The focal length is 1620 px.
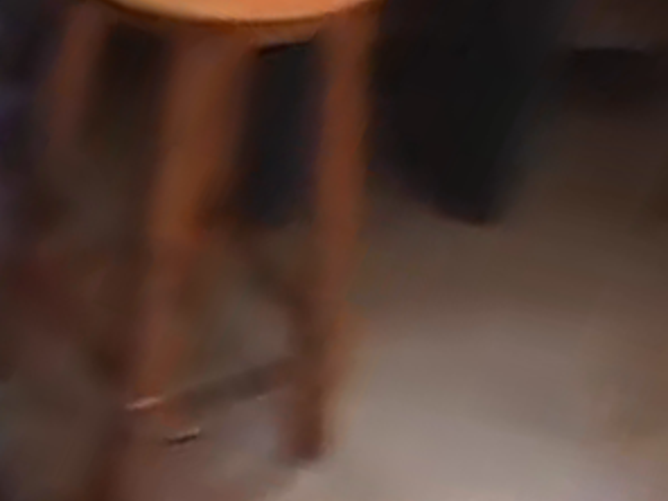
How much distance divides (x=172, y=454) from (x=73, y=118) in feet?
1.18

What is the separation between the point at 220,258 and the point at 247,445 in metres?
0.24

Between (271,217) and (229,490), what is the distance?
30.5cm

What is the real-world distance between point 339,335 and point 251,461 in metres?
0.22

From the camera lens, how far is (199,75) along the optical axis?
1537 millimetres

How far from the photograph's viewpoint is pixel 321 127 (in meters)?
1.64

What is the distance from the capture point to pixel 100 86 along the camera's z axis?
1.54 metres

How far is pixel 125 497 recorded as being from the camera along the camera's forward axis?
165.8 cm

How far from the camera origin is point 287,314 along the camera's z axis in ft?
6.08

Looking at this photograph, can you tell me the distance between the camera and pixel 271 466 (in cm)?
175.2

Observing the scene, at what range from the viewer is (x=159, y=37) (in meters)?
1.44

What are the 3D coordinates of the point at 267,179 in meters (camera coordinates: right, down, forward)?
(-0.072, -0.076, 1.743)

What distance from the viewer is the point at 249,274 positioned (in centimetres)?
189.0

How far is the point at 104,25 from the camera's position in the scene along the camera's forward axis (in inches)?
56.39

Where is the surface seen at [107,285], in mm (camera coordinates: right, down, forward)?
(-261, 40, 1854)

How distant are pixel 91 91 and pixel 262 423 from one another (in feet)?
1.40

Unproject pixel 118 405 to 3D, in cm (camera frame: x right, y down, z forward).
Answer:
(-21.2, 15.2, 158.7)
